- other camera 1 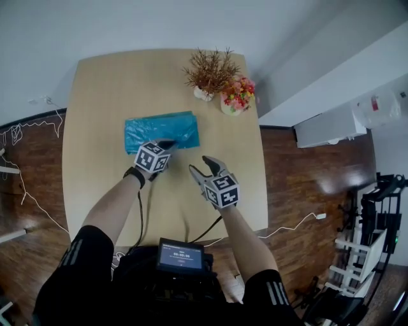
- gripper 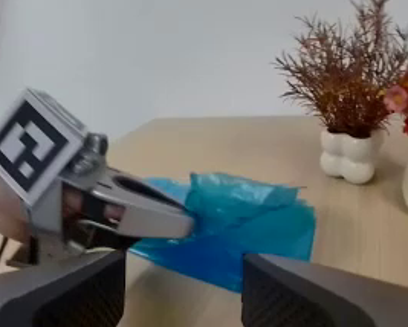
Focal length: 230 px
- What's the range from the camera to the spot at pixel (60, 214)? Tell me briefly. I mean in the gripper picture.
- The depth of the spot at pixel (60, 214) is 0.153 metres.
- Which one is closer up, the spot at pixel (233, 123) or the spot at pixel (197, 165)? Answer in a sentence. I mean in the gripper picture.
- Comparing how far the spot at pixel (233, 123) and the spot at pixel (197, 165) are from the camera, the nearer is the spot at pixel (197, 165).
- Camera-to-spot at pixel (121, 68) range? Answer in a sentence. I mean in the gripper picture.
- Seen from the camera, the spot at pixel (121, 68) lies at a depth of 0.917 metres.
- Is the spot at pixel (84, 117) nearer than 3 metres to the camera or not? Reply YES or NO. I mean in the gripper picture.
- YES
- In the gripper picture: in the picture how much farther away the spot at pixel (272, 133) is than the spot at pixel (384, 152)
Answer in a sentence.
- The distance from the camera to the spot at pixel (272, 133) exceeds that to the spot at pixel (384, 152) by 0.185 metres.
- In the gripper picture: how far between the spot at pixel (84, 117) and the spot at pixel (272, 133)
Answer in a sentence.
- The real-world distance between the spot at pixel (84, 117) and the spot at pixel (272, 133) is approximately 1.119 metres.
